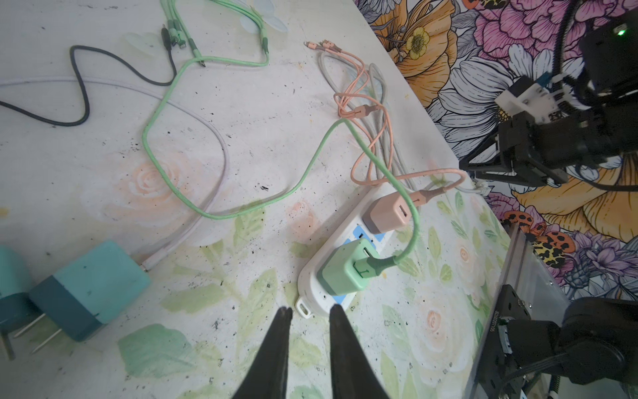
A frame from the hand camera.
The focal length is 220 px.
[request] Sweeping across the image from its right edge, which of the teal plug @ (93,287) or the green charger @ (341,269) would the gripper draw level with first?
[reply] the green charger
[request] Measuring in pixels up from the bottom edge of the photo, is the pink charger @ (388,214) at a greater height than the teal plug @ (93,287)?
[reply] yes
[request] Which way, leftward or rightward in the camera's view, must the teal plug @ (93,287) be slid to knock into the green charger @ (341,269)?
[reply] rightward
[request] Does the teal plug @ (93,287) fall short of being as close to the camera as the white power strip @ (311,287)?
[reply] no
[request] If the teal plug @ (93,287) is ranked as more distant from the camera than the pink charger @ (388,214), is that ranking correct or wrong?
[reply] wrong
